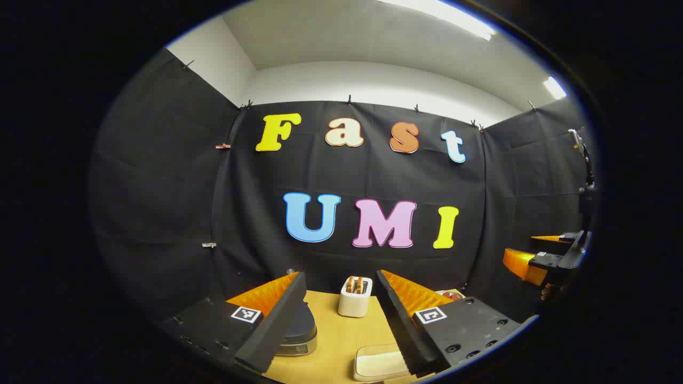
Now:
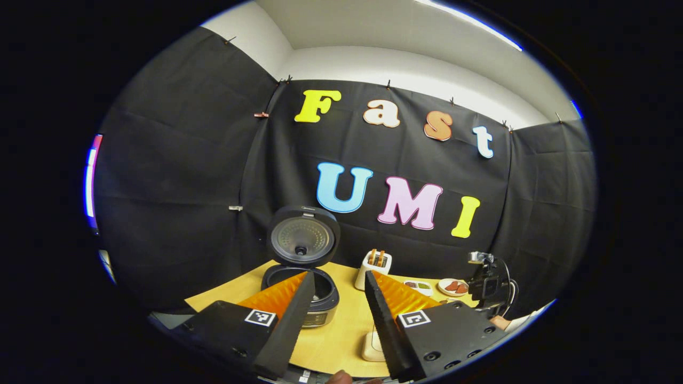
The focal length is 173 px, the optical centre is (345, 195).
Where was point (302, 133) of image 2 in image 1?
[265, 162]
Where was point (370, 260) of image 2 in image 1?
[349, 288]
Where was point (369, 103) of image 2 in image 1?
[330, 123]
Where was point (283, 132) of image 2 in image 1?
[246, 162]
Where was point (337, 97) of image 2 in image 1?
[297, 120]
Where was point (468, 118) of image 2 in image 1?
[435, 125]
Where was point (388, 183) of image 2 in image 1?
[358, 206]
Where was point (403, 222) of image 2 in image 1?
[380, 243]
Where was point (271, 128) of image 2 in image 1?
[234, 159]
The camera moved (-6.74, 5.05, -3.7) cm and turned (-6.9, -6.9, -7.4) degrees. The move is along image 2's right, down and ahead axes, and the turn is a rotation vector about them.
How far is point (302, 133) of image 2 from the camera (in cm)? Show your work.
In image 1: (265, 162)
Lens distortion: too large to triangulate
Estimated depth ~ 108.6 cm
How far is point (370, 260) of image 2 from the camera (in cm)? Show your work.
In image 1: (349, 288)
Lens distortion: too large to triangulate
Estimated depth ~ 72.3 cm
